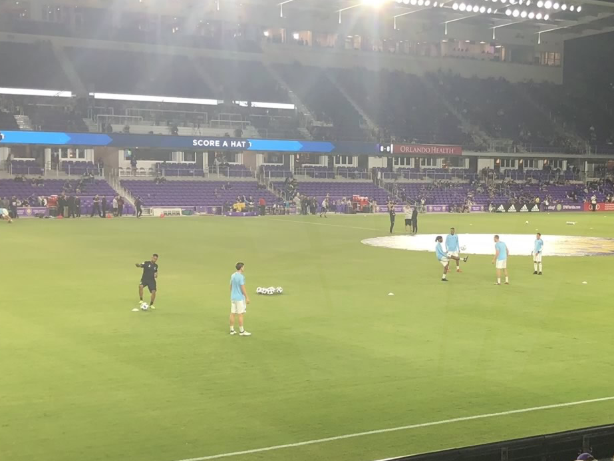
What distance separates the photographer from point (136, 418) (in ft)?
51.7

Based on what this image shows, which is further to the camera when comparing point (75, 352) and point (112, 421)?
point (75, 352)

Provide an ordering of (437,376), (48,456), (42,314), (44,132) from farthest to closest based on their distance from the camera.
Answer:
(44,132) > (42,314) > (437,376) > (48,456)

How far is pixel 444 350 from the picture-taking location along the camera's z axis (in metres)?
20.7

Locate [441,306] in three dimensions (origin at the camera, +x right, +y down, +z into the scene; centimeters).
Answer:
(380, 215, 2668)

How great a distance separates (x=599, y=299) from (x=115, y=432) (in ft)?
57.2

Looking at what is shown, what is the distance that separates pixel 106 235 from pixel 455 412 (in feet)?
120

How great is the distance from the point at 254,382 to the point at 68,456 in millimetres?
4811

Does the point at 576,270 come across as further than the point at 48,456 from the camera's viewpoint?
Yes

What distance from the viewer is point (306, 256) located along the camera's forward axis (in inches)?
1595

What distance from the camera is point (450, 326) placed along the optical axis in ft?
77.5

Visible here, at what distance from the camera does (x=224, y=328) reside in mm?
23290

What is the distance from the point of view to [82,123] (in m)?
77.0

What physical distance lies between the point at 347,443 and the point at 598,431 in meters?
3.80

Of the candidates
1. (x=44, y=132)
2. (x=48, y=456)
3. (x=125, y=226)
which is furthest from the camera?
(x=44, y=132)

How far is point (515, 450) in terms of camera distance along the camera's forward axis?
11.7 m

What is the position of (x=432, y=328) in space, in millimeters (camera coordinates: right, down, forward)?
(3087, 2422, 23287)

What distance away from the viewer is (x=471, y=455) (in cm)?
1157

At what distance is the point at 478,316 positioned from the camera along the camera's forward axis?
25041mm

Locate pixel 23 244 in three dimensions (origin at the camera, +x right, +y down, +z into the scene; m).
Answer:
(-12.64, 0.66, 44.82)

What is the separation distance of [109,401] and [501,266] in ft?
56.2

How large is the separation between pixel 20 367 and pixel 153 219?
4697cm

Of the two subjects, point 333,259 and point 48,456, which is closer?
point 48,456
